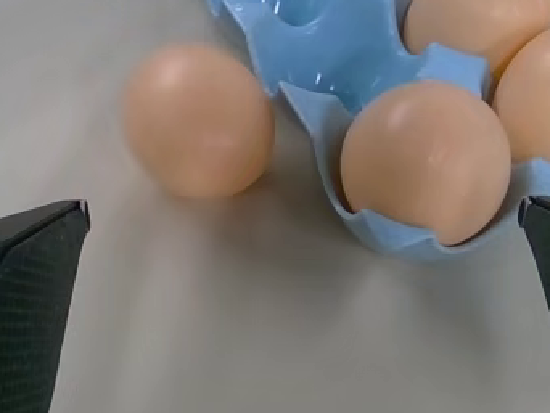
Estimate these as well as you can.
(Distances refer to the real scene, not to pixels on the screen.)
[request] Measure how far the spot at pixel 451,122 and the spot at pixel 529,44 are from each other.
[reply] I'd say 2.2 inches.
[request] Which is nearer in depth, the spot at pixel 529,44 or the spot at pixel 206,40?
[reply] That would be the spot at pixel 529,44.
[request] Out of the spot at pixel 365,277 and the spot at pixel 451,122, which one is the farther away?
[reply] The spot at pixel 365,277 is more distant.
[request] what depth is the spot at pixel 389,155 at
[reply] Looks like 5.9 inches.
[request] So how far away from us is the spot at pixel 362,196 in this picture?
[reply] I'd say 6.1 inches.
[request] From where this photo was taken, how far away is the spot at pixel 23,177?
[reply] It's 7.5 inches away.
